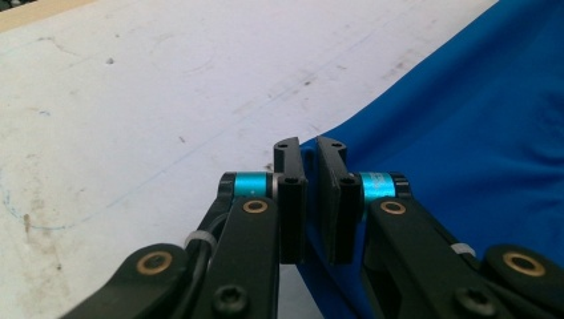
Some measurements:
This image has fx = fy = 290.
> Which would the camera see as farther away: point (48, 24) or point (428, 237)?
Point (48, 24) lies farther out.
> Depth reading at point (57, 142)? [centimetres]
Its depth is about 17.5 centimeters.
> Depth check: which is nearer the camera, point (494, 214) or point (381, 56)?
Point (494, 214) is nearer the lens.
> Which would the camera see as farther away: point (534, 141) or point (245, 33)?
Point (245, 33) is more distant.
